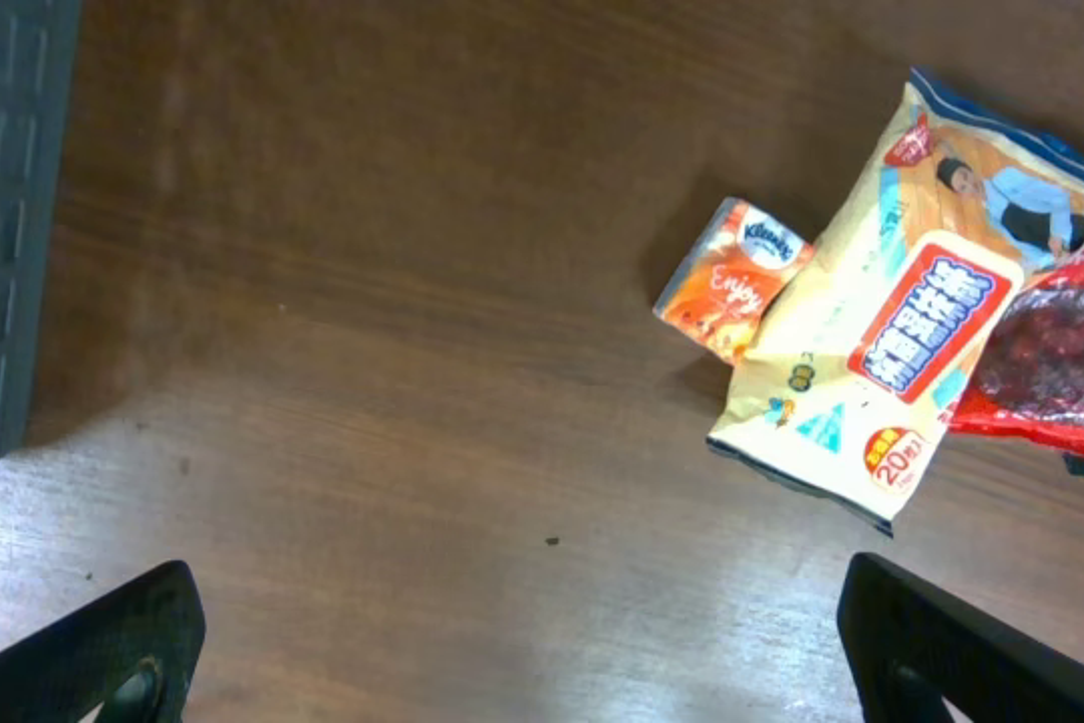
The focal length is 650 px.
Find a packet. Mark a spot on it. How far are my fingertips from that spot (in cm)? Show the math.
Where the fingertips would meet: pixel (520, 593), depth: about 9.5 cm
Packet: pixel (976, 203), depth: about 31.5 cm
Ahead = object depth - fingertip depth = 31.5 - 9.5 = 22.0 cm
Right of the fingertips: about 22.0 cm
Down from the fingertips: about -11.1 cm
Straight-line distance = sqrt(ahead^2 + right^2 + down^2) = sqrt(22.0^2 + 22.0^2 + (-11.1)^2) = 33.0 cm
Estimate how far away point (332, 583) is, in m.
0.389
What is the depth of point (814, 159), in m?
0.359
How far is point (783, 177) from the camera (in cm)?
36.0
